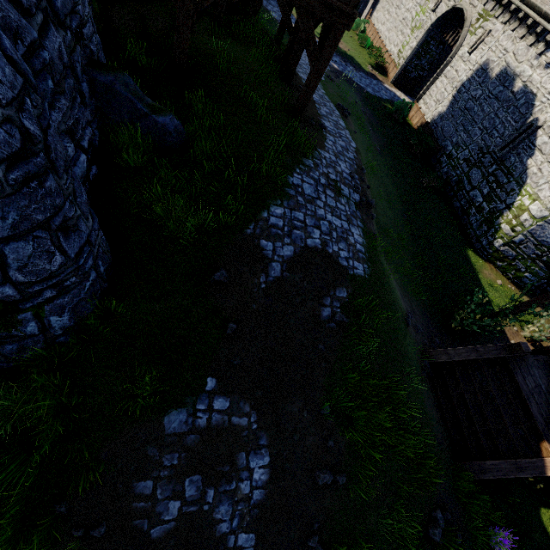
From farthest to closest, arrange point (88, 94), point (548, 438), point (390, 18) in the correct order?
1. point (390, 18)
2. point (548, 438)
3. point (88, 94)

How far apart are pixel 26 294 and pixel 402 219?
49.8 ft

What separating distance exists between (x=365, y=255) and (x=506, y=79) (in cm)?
1814

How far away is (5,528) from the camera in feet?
13.3

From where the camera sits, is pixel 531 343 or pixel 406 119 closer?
pixel 531 343

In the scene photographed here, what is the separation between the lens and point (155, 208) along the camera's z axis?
5.73 metres

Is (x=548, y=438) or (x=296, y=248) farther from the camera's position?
(x=548, y=438)

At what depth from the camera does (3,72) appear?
2.71m

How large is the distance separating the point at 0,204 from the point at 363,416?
6841mm

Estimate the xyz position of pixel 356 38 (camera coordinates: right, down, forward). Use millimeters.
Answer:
(8569, -24981, 29016)

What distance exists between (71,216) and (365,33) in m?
38.7

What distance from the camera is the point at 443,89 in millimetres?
20750

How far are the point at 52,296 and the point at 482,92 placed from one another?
2493cm

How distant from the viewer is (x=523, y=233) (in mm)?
14867

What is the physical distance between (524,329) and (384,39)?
1213 inches

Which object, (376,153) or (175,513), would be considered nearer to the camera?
(175,513)

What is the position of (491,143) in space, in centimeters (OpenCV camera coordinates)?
(1329, -811, 1691)

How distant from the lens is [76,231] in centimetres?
405

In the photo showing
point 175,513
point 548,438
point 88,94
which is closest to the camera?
point 175,513

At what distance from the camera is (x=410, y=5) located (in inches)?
1006

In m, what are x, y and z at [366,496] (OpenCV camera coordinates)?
(1.91, 4.62, 5.74)

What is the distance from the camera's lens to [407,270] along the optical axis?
12.1 metres

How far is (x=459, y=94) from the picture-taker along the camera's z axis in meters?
19.4
